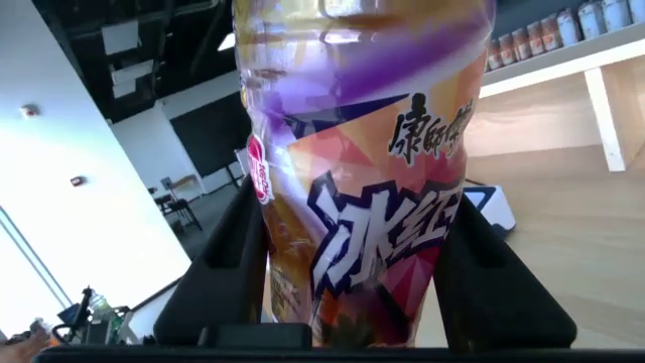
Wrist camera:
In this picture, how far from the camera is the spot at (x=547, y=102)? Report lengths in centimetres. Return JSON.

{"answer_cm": 57.6}

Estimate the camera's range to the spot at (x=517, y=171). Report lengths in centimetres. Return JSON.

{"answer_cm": 58.1}

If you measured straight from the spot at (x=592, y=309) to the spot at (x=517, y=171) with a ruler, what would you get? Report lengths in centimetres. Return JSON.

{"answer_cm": 32.9}

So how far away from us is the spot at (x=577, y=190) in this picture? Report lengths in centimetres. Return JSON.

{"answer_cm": 45.4}

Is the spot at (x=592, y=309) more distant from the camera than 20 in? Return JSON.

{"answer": false}

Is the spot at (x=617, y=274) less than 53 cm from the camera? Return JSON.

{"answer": true}

